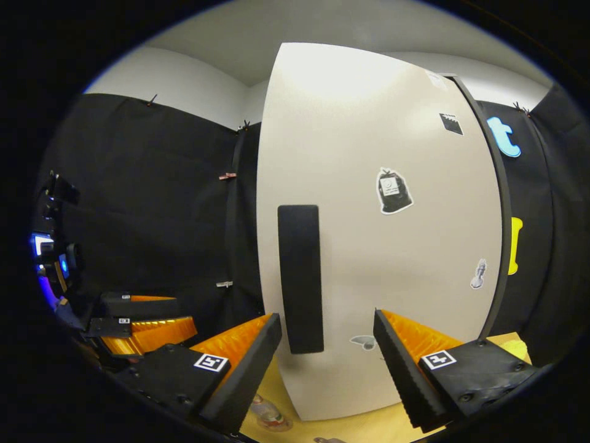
[request] Now find how far the spot at pixel x=188, y=176 is from the spot at pixel x=203, y=355. I need it in centimetres. Number only.
[reply] 103.2
[request] I wonder if the spot at pixel x=243, y=130 is further away from the camera than the spot at pixel x=188, y=176. (Y/N)
[reply] Y
[request] Need depth of the spot at pixel x=203, y=355 from the camera. I need it in centimetres. Number only.
[reply] 7.6
[request] Camera-to-spot at pixel x=212, y=288 range (centimetres)? Number only.
[reply] 87.6
